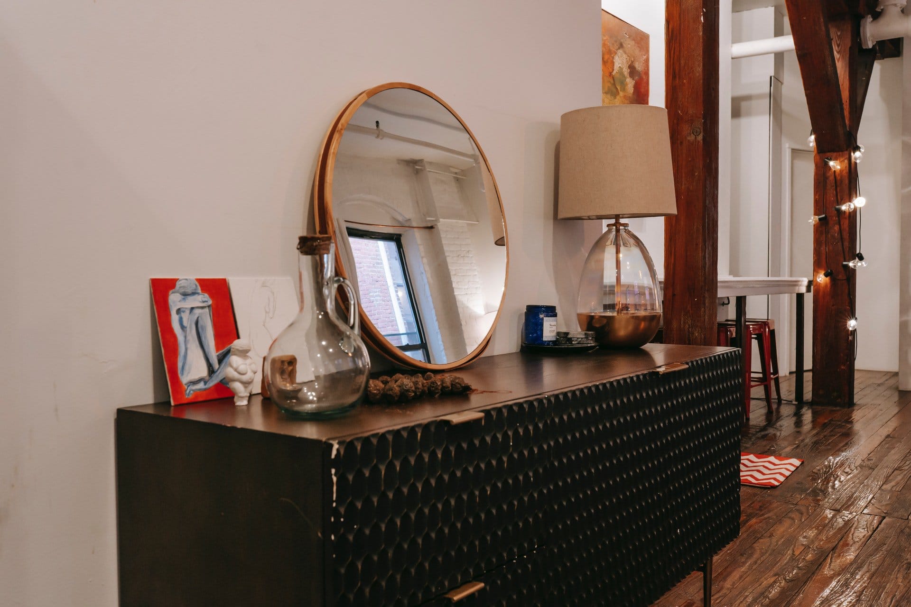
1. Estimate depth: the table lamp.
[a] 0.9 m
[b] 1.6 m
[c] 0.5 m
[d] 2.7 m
d
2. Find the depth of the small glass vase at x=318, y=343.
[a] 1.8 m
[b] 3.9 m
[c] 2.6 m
a
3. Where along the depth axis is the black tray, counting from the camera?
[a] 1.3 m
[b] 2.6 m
b
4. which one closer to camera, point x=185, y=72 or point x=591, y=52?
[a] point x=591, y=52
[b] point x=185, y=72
b
